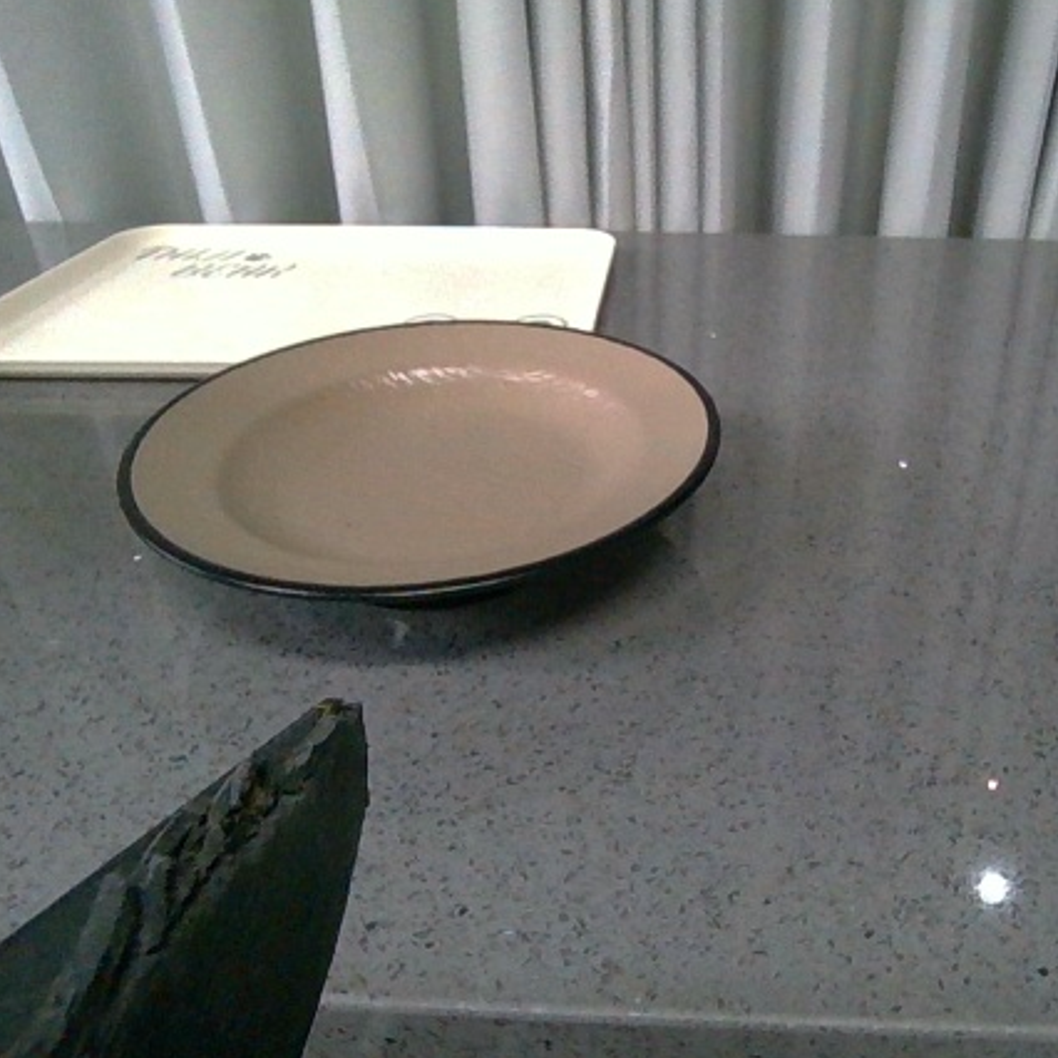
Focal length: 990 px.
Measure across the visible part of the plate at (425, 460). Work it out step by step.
Actual span ≈ 21.2 cm
Edges: (122, 464), (711, 464)
Span in pixels = 711 - 122 = 589 px
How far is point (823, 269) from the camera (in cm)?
70.9
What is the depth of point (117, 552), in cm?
39.4
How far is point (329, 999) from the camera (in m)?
0.232
